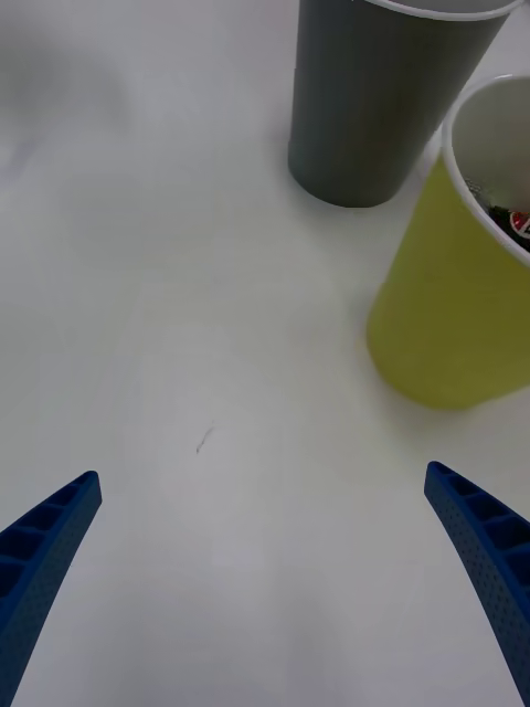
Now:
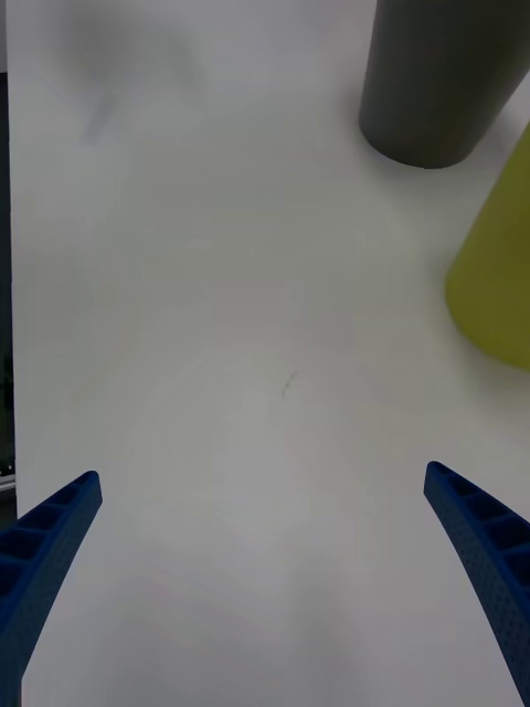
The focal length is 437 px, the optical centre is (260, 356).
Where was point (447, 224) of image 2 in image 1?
[370, 264]
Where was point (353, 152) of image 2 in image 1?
[279, 190]
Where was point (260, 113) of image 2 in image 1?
[186, 149]
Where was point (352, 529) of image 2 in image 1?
[267, 586]
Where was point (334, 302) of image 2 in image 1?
[255, 347]
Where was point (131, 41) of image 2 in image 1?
[55, 72]
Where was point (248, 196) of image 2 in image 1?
[171, 236]
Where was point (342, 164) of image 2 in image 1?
[268, 202]
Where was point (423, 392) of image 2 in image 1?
[342, 438]
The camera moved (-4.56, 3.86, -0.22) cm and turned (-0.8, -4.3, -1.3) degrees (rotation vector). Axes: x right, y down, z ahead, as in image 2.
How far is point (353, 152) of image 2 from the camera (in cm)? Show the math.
Same point in image 1: (279, 190)
Lens distortion: small
With the camera's turn undone = (279, 190) rotated by (0.8, 4.3, 1.3) degrees = (316, 183)
Disparity in x = 316 − 353 = -37 px
Pixels from centre = 316 − 260 = 56 px
Depth = (focal length × move right − pixels from centre × move ahead) / disparity = (437 × (-4.56) − 56 × (-0.22)) / (-37) = (-1992.72 − (-12.32)) / (-37) = -1980.4 / (-37) = 53.5 cm
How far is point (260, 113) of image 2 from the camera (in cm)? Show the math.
Same point in image 1: (186, 149)
Lens distortion: small
With the camera's turn undone = (186, 149) rotated by (0.8, 4.3, 1.3) degrees = (224, 142)
Disparity in x = 224 − 260 = -36 px
Pixels from centre = 224 − 260 = -36 px
Depth = (focal length × move right − pixels from centre × move ahead) / disparity = (437 × (-4.56) − (-36) × (-0.22)) / (-36) = (-1992.72 − 7.92) / (-36) = -2000.64 / (-36) = 55.6 cm
